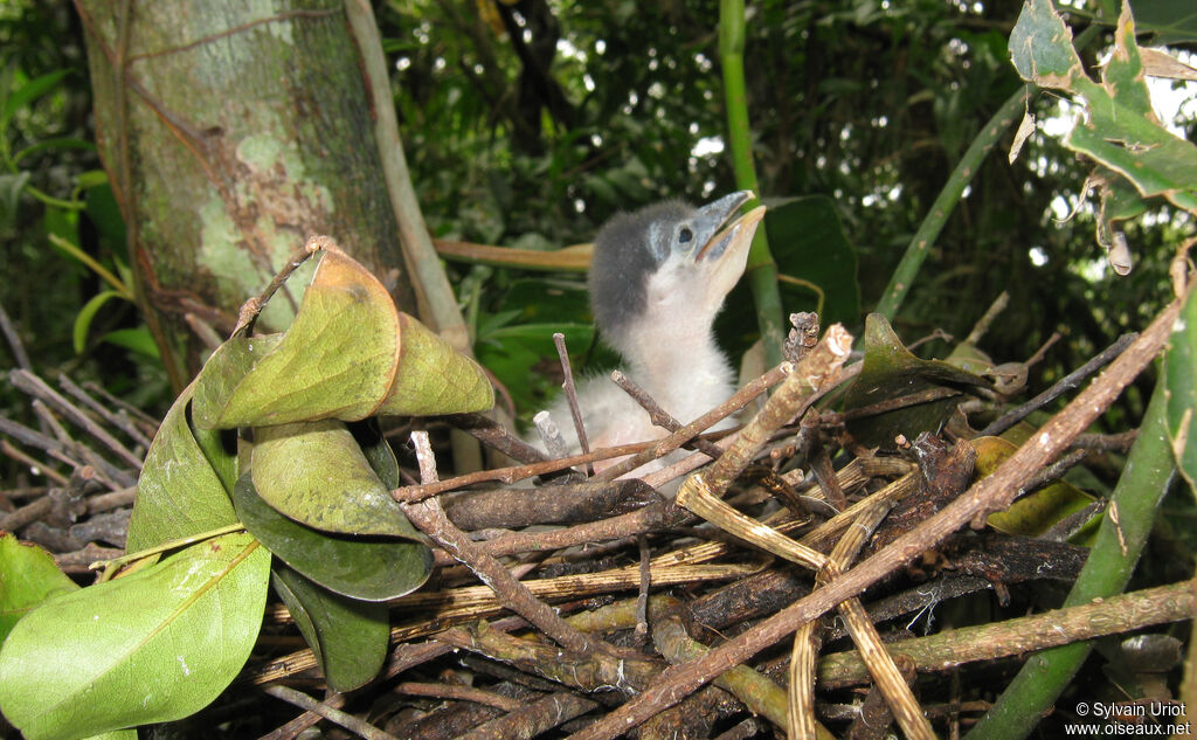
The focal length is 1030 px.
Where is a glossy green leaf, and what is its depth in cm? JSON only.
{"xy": [341, 361], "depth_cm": 31.1}
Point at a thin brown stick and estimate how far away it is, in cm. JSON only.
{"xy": [486, 562], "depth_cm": 31.7}
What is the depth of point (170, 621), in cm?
32.5
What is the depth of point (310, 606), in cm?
34.7
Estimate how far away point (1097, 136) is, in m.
0.287
